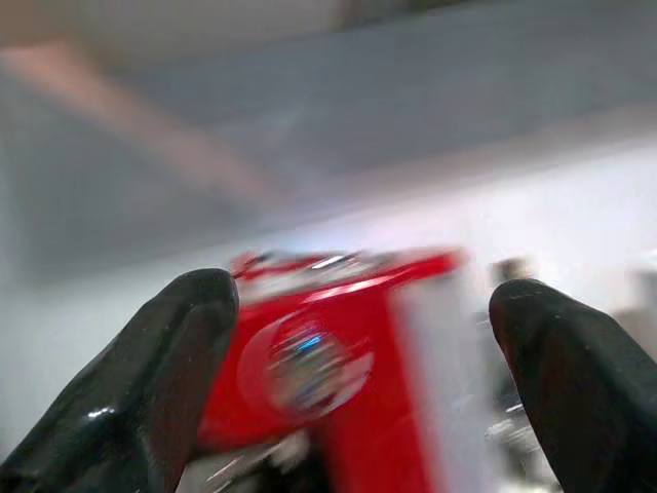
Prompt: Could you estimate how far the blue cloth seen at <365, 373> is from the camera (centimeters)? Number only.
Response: no blue cloth visible

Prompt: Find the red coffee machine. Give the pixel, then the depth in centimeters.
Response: <340, 361>, 28.2 centimeters

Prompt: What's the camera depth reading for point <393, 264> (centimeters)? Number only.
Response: 31.1

